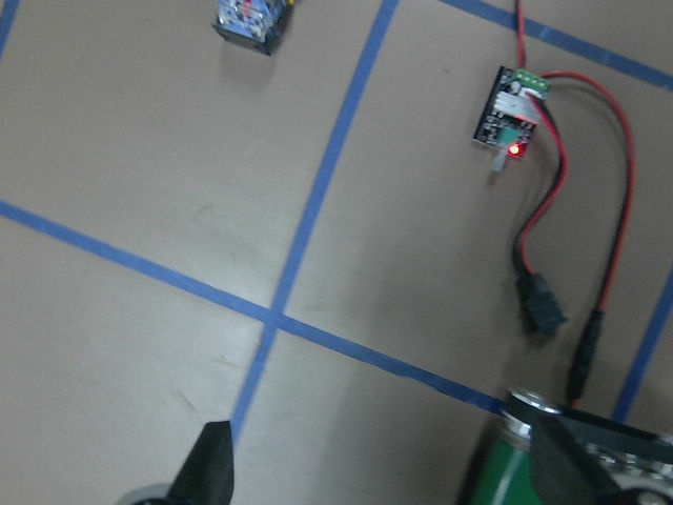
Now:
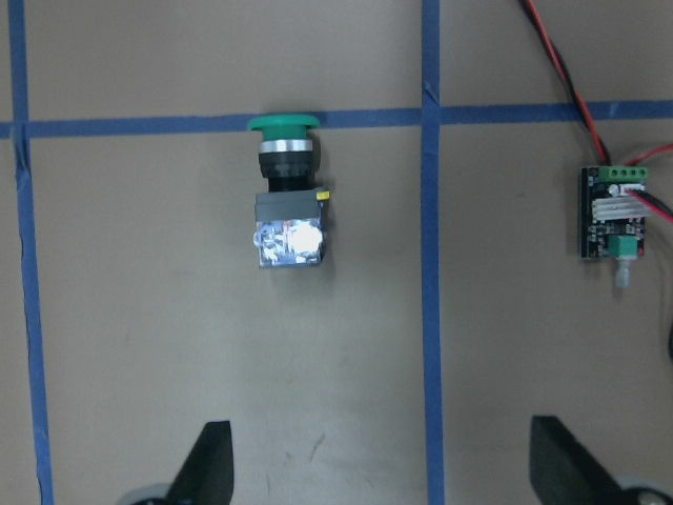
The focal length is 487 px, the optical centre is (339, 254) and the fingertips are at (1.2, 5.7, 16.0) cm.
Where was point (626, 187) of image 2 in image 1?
[527, 90]
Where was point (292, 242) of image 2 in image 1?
[247, 16]
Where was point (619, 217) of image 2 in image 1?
[514, 115]
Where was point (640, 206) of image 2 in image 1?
[534, 112]
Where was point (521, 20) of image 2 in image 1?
out of view
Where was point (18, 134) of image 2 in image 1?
out of view
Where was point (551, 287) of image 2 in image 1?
[441, 156]
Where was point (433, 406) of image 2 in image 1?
[310, 214]
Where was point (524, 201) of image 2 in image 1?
[447, 77]
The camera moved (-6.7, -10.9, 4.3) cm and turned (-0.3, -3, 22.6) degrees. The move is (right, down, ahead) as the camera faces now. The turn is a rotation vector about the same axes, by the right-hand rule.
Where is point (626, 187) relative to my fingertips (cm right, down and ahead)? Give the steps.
In image 1: (527, 90)
Lens distortion: small
With the camera's turn undone = (527, 90) rotated by (0.3, 3, -22.6) degrees = (476, 18)
Disparity in y = 18 - 187 = -169 px
Pixels from centre = 18 - 254 = -236 px
Depth = (focal length * move down - pixels from centre * move ahead) / disparity = (487 * (-10.9) - (-236) * 4.3) / (-169) = (-5308.3 - (-1014.8)) / (-169) = -4293.5 / (-169) = 25.4 cm
Right of the camera = (x - centre x) * depth / focal length = (626 - 339) * 25.4 / 487 = 15.0 cm
Down from the camera = (y - centre y) * depth / focal length = (187 - 254) * 25.4 / 487 = -3.5 cm
From the fingertips = (right, down, depth) - fingertips = (15.0, -3.5, 25.4) - (1.2, 5.7, 16.0) = (13.8, -9.2, 9.4) cm
Would the fingertips close on that exact spot? no
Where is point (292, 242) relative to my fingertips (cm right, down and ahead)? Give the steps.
In image 1: (247, 16)
Lens distortion: small
With the camera's turn undone = (247, 16) rotated by (0.3, 3, -22.6) degrees = (189, 64)
Disparity in y = 64 - 242 = -178 px
Pixels from centre = 64 - 254 = -190 px
Depth = (focal length * move down - pixels from centre * move ahead) / disparity = (487 * (-10.9) - (-190) * 4.3) / (-178) = (-5308.3 - (-817)) / (-178) = -4491.3 / (-178) = 25.2 cm
Right of the camera = (x - centre x) * depth / focal length = (292 - 339) * 25.2 / 487 = -2.4 cm
Down from the camera = (y - centre y) * depth / focal length = (242 - 254) * 25.2 / 487 = -0.6 cm
From the fingertips = (right, down, depth) - fingertips = (-2.4, -0.6, 25.2) - (1.2, 5.7, 16.0) = (-3.6, -6.3, 9.2) cm
Would the fingertips close on that exact spot? no
